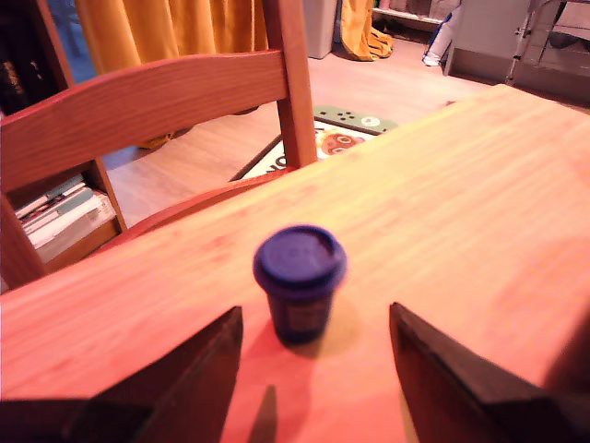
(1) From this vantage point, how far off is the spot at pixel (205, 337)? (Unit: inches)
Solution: 4.1 inches
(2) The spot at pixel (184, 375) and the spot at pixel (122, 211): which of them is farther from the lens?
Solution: the spot at pixel (122, 211)
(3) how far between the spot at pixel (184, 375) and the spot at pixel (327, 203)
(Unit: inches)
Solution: 6.7 inches
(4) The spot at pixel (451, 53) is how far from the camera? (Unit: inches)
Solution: 82.2 inches
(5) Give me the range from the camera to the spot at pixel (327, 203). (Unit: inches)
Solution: 9.6 inches
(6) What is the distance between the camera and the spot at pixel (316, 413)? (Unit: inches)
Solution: 6.0 inches
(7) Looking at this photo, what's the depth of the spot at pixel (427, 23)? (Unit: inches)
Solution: 93.4 inches
